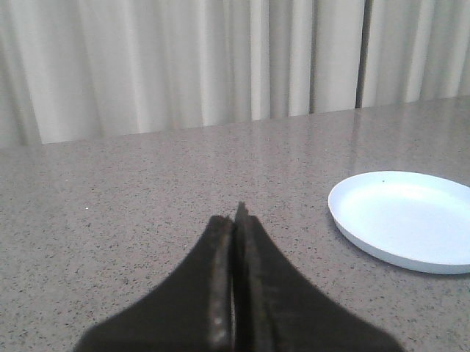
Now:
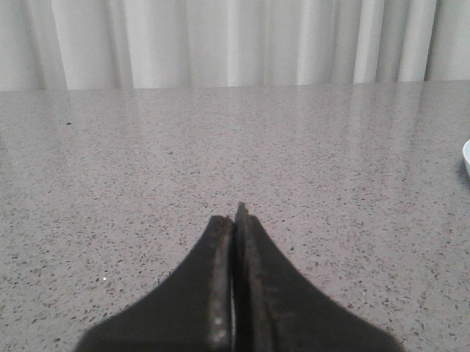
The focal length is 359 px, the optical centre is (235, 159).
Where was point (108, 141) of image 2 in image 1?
[23, 217]
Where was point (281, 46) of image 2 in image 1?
[185, 92]
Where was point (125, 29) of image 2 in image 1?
[26, 88]
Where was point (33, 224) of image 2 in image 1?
out of view
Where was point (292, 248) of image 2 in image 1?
hidden
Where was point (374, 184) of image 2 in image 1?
hidden
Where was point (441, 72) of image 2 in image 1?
[322, 104]
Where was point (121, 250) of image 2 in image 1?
[54, 344]
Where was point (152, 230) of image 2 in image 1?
[79, 318]
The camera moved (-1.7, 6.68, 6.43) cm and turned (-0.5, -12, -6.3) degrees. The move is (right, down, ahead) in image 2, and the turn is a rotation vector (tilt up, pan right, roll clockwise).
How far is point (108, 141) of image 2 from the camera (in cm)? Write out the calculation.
Same point in image 1: (23, 217)
Lens distortion: small
Corrected for the turn = (23, 217) rotated by (0.5, 12, 6.3) degrees = (110, 191)
Parallax in y = 191 - 141 = 50 px
Pixels from centre = 191 - 159 = 32 px
Depth = (focal length * move down - pixels from centre * move ahead) / parallax = (359 * 6.68 - 32 * 6.43) / 50 = (2398.12 - 205.76) / 50 = 2192.36 / 50 = 43.8 cm
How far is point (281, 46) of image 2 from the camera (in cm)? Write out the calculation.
Same point in image 1: (185, 92)
Lens distortion: small
Corrected for the turn = (185, 92) rotated by (0.5, 12, 6.3) degrees = (268, 88)
Parallax in y = 88 - 46 = 42 px
Pixels from centre = 88 - 159 = -71 px
Depth = (focal length * move down - pixels from centre * move ahead) / parallax = (359 * 6.68 - (-71) * 6.43) / 42 = (2398.12 - (-456.53)) / 42 = 2854.65 / 42 = 68.0 cm
